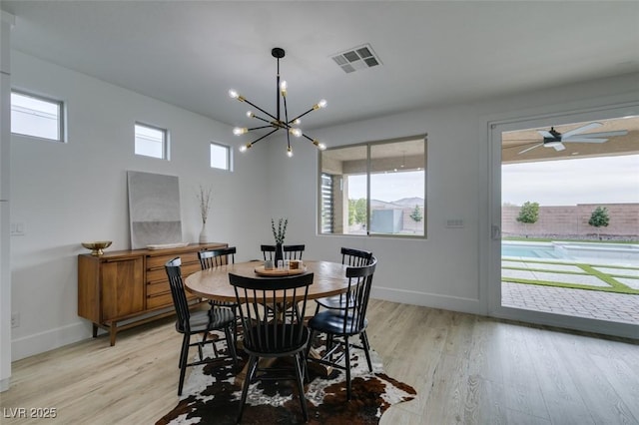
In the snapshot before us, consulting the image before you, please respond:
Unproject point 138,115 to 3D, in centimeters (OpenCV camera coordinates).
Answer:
(-230, -124, 357)

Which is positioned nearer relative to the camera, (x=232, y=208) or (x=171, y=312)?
(x=171, y=312)

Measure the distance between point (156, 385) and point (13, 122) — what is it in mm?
2813

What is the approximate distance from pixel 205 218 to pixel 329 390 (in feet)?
10.2

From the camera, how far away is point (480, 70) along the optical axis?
2.99 m

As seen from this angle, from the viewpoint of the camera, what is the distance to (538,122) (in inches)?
137

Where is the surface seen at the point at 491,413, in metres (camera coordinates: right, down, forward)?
(1.15, 1.34, 1.87)

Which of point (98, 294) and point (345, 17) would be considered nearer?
point (345, 17)

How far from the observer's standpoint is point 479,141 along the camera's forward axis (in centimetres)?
377

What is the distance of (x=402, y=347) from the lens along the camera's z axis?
2795 mm

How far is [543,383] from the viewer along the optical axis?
7.23ft

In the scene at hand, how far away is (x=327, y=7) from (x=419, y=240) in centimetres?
318

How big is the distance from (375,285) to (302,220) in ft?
5.70

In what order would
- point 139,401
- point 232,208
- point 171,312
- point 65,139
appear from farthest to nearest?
point 232,208
point 171,312
point 65,139
point 139,401

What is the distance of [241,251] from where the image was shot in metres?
4.98

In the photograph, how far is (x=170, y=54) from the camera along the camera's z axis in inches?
106

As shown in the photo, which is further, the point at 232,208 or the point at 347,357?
the point at 232,208

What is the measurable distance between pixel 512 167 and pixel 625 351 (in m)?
2.20

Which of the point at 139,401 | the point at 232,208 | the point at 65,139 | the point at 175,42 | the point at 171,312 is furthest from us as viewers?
the point at 232,208

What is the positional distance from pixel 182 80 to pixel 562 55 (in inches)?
155

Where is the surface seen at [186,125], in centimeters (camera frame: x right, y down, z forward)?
(-197, -129, 414)

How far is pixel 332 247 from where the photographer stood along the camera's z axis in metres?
4.86

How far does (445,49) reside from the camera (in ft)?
8.59
